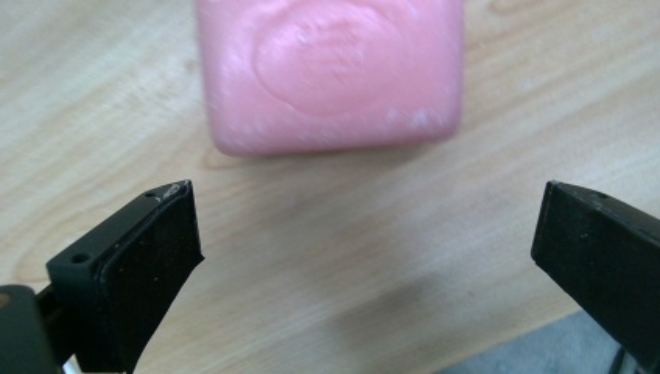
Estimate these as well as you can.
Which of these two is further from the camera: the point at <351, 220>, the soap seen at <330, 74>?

The point at <351, 220>, it's more distant.

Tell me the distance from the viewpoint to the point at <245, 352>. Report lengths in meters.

Depth: 0.151 m.

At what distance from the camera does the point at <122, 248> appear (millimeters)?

The point at <122, 248> sits about 61 mm away.

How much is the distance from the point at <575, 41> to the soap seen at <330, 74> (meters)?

About 0.093 m.

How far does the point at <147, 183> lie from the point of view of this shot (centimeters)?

I'd estimate 13.3 cm.

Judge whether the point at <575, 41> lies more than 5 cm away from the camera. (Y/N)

Y.

